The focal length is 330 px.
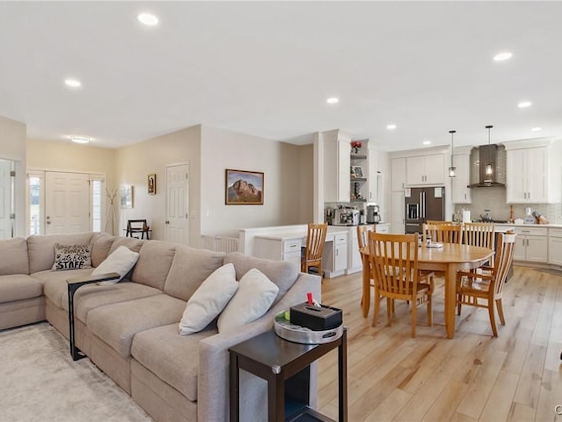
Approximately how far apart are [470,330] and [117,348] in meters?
3.24

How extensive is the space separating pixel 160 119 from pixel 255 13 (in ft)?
11.4

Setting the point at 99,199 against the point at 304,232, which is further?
the point at 99,199

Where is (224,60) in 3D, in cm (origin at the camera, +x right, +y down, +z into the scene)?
(-56, -148, 323)

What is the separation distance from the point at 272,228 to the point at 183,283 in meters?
2.95

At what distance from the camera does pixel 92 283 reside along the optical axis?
279 centimetres

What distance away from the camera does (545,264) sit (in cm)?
674

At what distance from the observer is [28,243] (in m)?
3.85

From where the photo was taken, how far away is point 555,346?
2.94 metres

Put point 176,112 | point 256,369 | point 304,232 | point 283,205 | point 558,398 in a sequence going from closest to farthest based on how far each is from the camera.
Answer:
point 256,369 → point 558,398 → point 176,112 → point 304,232 → point 283,205

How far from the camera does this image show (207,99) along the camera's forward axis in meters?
4.37

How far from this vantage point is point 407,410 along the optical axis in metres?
2.03

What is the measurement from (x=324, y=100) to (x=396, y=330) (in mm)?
2943

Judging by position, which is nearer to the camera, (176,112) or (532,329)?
(532,329)

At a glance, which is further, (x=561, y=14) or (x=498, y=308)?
(x=498, y=308)

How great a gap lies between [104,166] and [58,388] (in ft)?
22.9

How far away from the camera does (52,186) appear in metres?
7.38

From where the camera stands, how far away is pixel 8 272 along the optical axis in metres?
3.59

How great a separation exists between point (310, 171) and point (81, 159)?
215 inches

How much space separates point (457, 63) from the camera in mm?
3254

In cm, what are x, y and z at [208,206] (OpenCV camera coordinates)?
(-129, -9, 582)

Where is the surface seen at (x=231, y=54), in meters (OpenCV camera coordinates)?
(-0.47, -1.48, 3.10)

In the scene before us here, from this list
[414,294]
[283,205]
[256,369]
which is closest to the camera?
[256,369]
